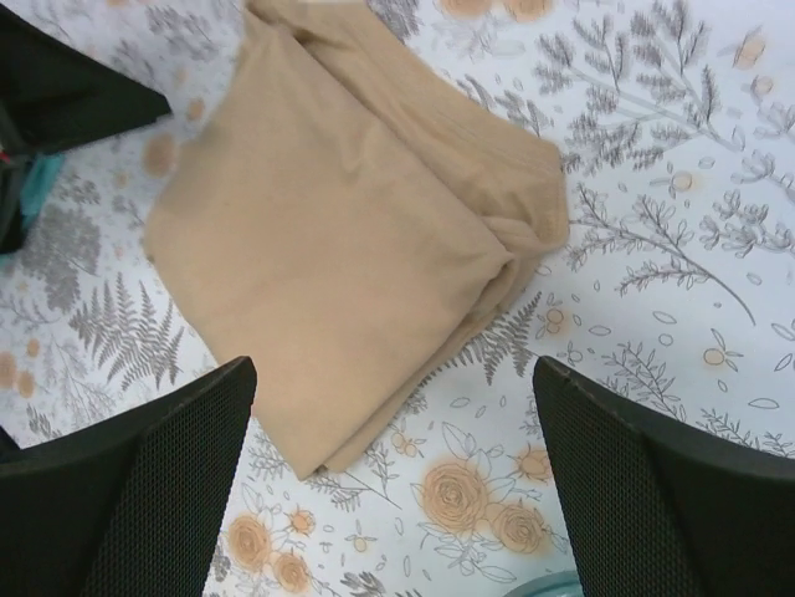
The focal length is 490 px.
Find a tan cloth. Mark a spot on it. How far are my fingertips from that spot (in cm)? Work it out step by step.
Where the fingertips would meet: pixel (393, 367), depth ≈ 14.9 cm
Tan cloth: pixel (352, 218), depth ≈ 29.8 cm
Forward = object depth − fingertip depth = 29.8 − 14.9 = 14.9 cm
Right of the fingertips ≈ -2.6 cm
Down from the fingertips ≈ -7.1 cm
Total distance = √(forward² + right² + down²) = √(14.9² + (-2.6)² + (-7.1)²) = 16.7 cm
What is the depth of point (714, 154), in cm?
24.1
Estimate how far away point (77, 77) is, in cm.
25.4
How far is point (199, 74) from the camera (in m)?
0.402
